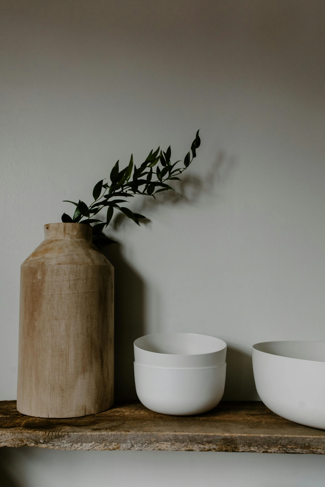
**Can you tell how far the stacked white bowl seen at 180,372 is from the camera, in mm? Roughly is fine.**
About 539 mm

**I need the width of the green leafy branch. Give it in mm. Roughly is fine.**
About 106 mm

**How long is the light wood vase seen at 65,327 at its longest point, in mm? Roughly is fine.**
About 288 mm

**Please work out how wide the light wood vase seen at 65,327 is. Give it in mm. Roughly is fine.**
About 137 mm

**Of the light wood vase seen at 65,327 and the green leafy branch, which is a longer way from the camera?**
The green leafy branch

